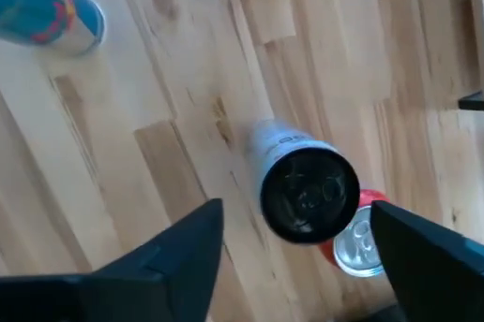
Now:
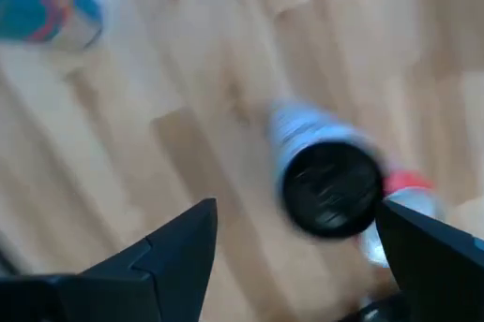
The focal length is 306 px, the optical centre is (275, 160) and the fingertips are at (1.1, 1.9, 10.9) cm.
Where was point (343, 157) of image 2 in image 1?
[323, 165]
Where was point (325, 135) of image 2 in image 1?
[307, 143]
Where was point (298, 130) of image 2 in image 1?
[283, 140]
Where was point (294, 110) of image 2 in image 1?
[277, 127]
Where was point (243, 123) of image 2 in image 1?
[224, 140]
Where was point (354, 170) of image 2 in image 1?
[331, 178]
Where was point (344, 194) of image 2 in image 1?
[320, 200]
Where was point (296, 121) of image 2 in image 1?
[279, 134]
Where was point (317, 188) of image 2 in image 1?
[296, 193]
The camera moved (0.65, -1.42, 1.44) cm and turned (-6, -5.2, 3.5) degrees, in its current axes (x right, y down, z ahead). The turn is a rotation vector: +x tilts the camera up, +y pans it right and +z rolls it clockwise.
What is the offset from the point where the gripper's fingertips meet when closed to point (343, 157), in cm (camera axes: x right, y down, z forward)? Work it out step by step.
Match in image 1: (323, 165)
Lens distortion: small
Corrected for the turn = (323, 165) rotated by (6, 5.2, -3.5) degrees = (351, 129)
Shift in y = 129 - 157 = -28 px
Pixels from centre = 129 - 160 = -31 px
Depth = (focal length · move down - pixels from centre · move ahead) / shift = (306 · (-1.42) - (-31) · 1.44) / (-28) = (-434.52 - (-44.64)) / (-28) = -389.88 / (-28) = 13.9 cm
Right of the camera = (x - centre x) · depth / focal length = (343 - 275) · 13.9 / 306 = 3.1 cm
Down from the camera = (y - centre y) · depth / focal length = (157 - 160) · 13.9 / 306 = -0.1 cm
From the fingertips = (right, down, depth) - fingertips = (3.1, -0.1, 13.9) - (1.1, 1.9, 10.9) = (2.0, -2.0, 3.0) cm
Between the fingers? no
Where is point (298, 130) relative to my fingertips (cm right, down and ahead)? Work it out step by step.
Match in image 1: (283, 140)
Lens distortion: small
Corrected for the turn = (283, 140) rotated by (6, 5.2, -3.5) degrees = (309, 106)
Shift in y = 106 - 130 = -24 px
Pixels from centre = 106 - 160 = -54 px
Depth = (focal length · move down - pixels from centre · move ahead) / shift = (306 · (-1.42) - (-54) · 1.44) / (-24) = (-434.52 - (-77.76)) / (-24) = -356.76 / (-24) = 14.9 cm
Right of the camera = (x - centre x) · depth / focal length = (298 - 275) · 14.9 / 306 = 1.1 cm
Down from the camera = (y - centre y) · depth / focal length = (130 - 160) · 14.9 / 306 = -1.5 cm
From the fingertips = (right, down, depth) - fingertips = (1.1, -1.5, 14.9) - (1.1, 1.9, 10.9) = (0.0, -3.4, 4.0) cm
Between the fingers? no
